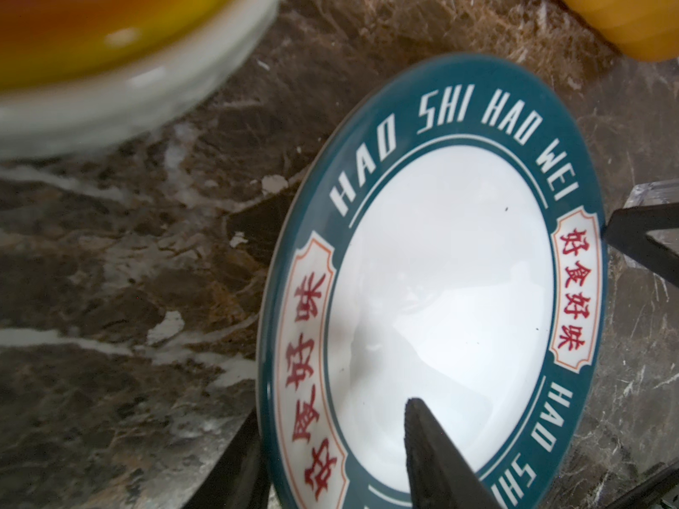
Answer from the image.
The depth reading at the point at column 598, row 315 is 17.6 centimetres.
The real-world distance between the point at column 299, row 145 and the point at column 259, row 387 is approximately 7.9 centimetres.
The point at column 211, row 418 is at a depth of 10.4 centimetres.
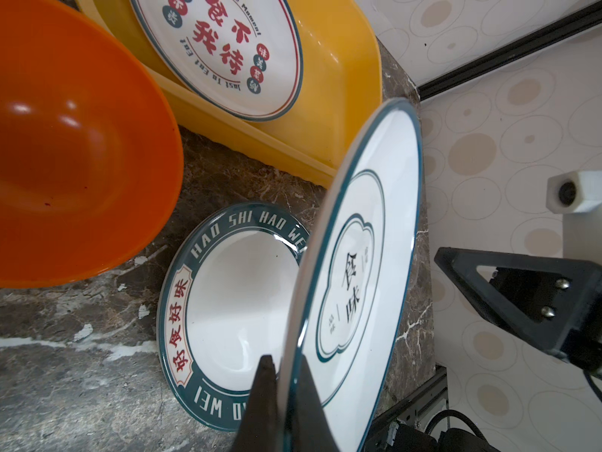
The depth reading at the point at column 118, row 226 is 12.9 centimetres.
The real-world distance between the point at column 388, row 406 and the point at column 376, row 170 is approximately 47.8 centimetres.
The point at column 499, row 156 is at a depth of 67.0 centimetres.
